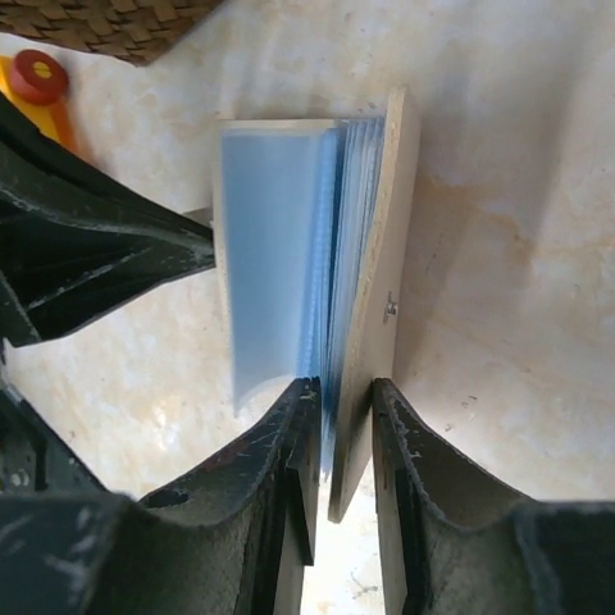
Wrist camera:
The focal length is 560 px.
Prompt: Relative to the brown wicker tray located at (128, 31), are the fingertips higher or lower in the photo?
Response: lower

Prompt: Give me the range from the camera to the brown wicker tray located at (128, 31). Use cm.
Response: about 22.6 cm

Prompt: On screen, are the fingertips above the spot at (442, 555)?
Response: yes

